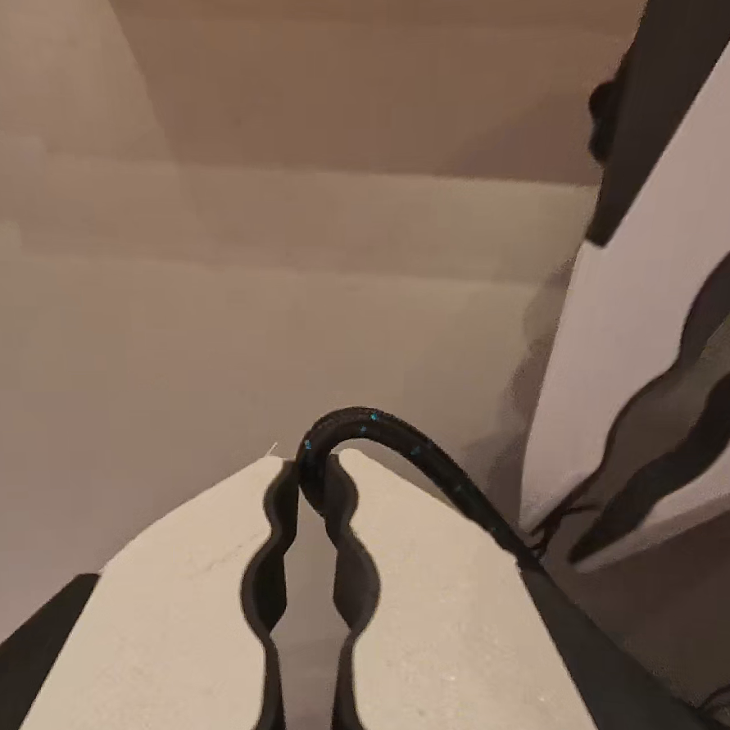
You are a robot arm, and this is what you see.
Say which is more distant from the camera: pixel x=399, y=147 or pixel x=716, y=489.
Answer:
pixel x=399, y=147
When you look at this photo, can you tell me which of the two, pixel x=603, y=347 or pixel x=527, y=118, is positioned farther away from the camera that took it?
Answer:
pixel x=527, y=118
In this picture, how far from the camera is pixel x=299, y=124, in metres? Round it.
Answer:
0.25
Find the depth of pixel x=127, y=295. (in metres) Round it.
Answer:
0.23
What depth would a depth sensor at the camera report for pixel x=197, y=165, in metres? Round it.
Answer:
0.25
